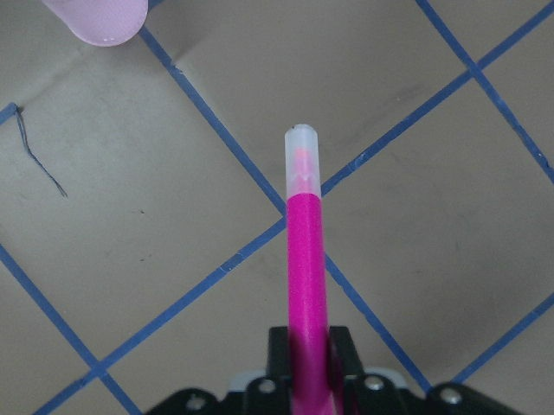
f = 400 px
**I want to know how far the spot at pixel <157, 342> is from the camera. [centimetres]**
39.6

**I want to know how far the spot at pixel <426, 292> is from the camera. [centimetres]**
40.9

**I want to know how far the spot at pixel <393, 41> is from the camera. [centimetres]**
40.4

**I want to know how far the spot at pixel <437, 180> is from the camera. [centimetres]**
40.8

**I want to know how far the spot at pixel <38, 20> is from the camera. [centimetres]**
38.6

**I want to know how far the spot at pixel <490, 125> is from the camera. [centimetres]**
41.0

